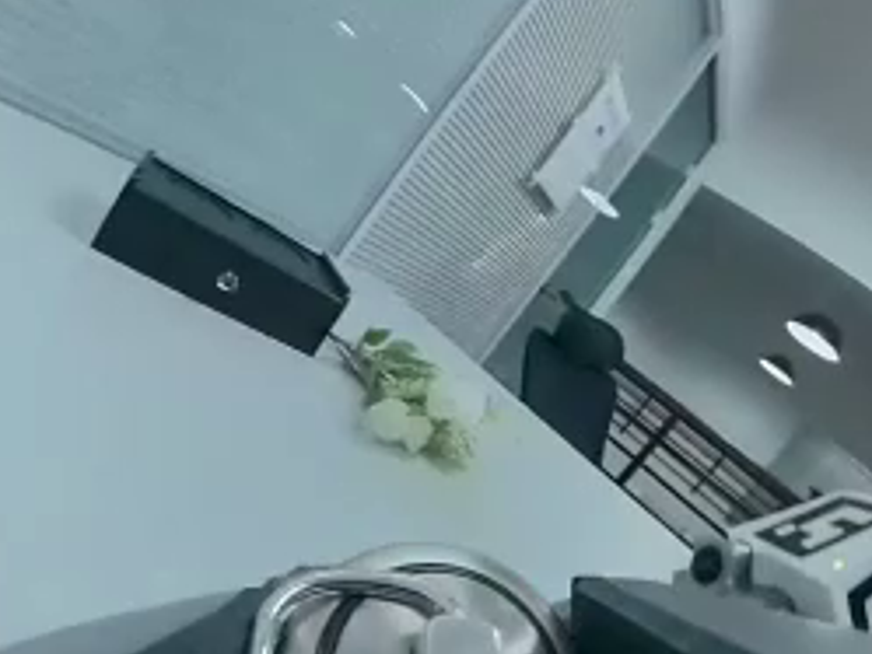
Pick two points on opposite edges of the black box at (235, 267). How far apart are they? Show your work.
True span ≈ 23.6 cm
Edge pixels: (119, 200), (334, 324)
Span in pixels = √((334 - 119)² + (324 - 200)²) = 248 px
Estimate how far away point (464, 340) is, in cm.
202.1
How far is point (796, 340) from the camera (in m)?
3.36
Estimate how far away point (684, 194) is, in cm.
290.2
